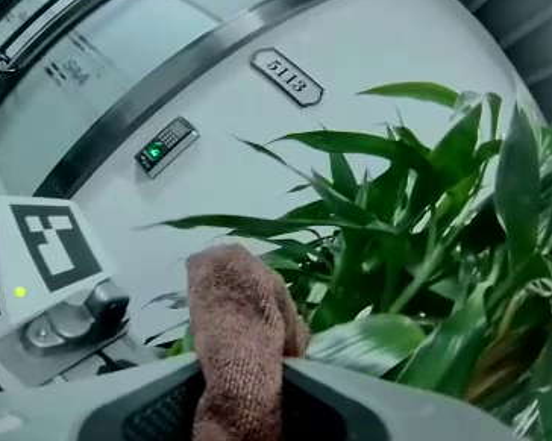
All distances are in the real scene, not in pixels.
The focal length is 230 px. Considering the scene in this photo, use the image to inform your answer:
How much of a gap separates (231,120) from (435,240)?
596mm

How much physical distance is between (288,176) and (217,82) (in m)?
0.376

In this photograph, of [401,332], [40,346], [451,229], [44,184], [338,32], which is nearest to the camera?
[40,346]

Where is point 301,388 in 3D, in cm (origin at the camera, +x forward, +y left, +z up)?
(6.8, -1.0, -5.8)

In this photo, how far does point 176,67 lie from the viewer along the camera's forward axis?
628 millimetres

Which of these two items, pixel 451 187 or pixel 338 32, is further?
pixel 338 32

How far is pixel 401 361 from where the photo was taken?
0.110m

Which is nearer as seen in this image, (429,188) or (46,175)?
(429,188)

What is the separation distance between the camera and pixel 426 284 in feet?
0.734

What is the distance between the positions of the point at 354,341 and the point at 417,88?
37.9cm

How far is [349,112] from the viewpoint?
2.270 ft

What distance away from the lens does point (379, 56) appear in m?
0.746

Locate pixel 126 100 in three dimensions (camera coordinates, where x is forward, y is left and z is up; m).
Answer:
(0.610, 0.471, 0.404)

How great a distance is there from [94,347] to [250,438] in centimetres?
10.7

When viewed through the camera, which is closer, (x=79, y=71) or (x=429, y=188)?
(x=429, y=188)

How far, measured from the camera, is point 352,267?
0.924 feet

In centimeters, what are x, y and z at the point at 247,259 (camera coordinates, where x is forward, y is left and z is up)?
(9.6, 1.2, -1.7)

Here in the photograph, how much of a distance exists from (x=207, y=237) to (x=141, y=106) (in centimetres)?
46.4

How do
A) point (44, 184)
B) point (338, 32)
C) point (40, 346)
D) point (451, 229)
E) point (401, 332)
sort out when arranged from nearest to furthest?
point (40, 346)
point (401, 332)
point (451, 229)
point (44, 184)
point (338, 32)

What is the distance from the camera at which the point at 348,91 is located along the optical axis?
2.305 feet

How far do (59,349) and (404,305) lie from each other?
28.8cm

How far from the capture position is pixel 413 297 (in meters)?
0.224

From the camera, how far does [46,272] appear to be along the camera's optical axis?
7.5cm
